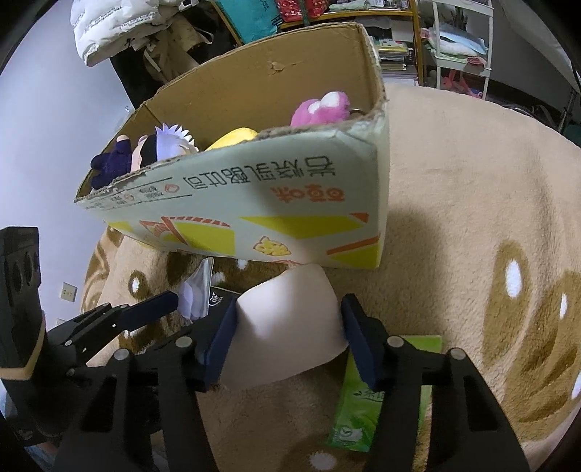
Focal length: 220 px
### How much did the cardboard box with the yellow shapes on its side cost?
I can't tell what the box cost from a photo.

### Which is further into the scene, the surface at (397, 330) or the surface at (313, 77)?
The surface at (313, 77).

### Relative to the camera, is the surface at (178, 111) farther off than the surface at (140, 75)? Write 1 for yes and 0 for no.
0

### Could you estimate how far the point at (290, 322) is from the camera?
About 9.5 cm.

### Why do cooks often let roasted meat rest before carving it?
Resting helps the meat hold on to its juices when it is cut.

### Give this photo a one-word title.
Grasping

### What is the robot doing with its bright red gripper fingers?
The gripper fingers are black, not red, and they are around a pale object.

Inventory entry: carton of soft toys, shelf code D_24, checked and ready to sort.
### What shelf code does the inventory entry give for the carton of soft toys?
Shelf code D_24

